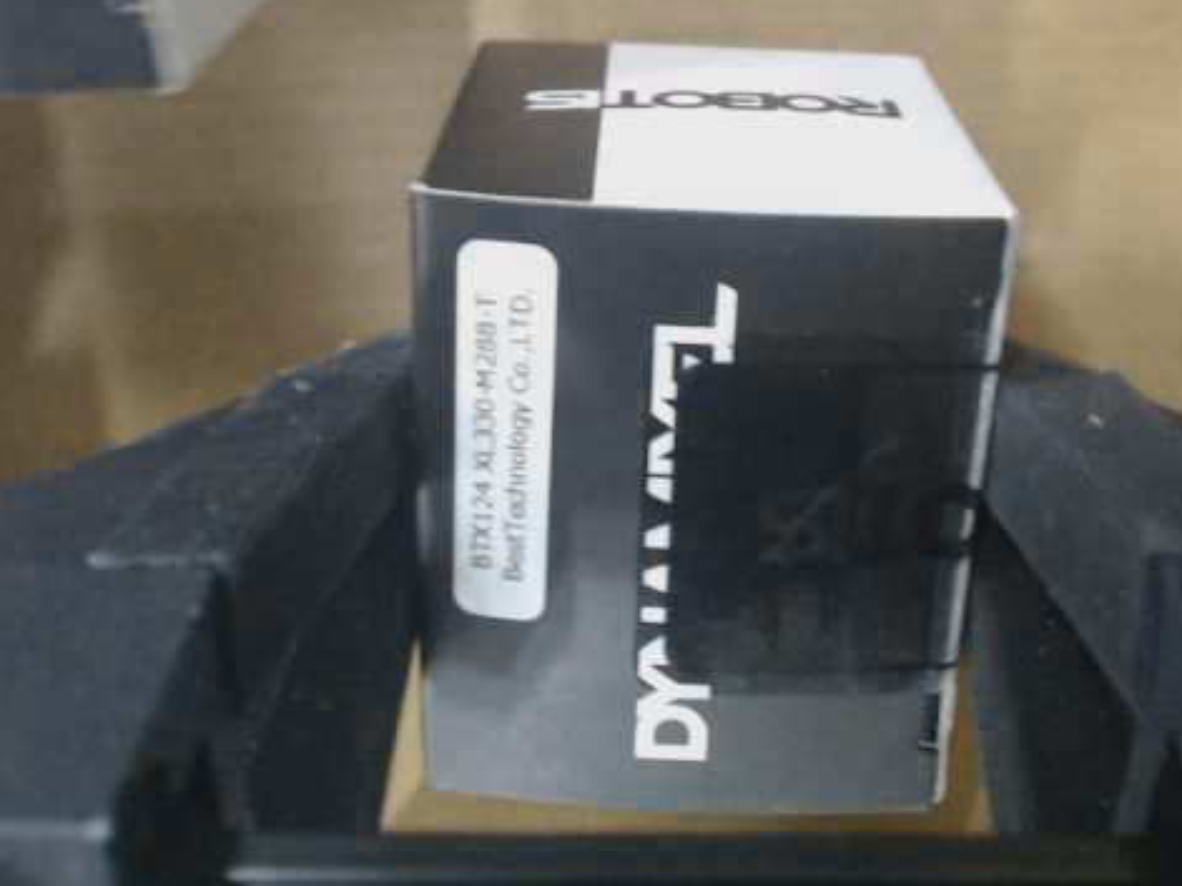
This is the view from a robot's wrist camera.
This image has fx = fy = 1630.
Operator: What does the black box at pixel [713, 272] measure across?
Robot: Approximately 4.5 centimeters.
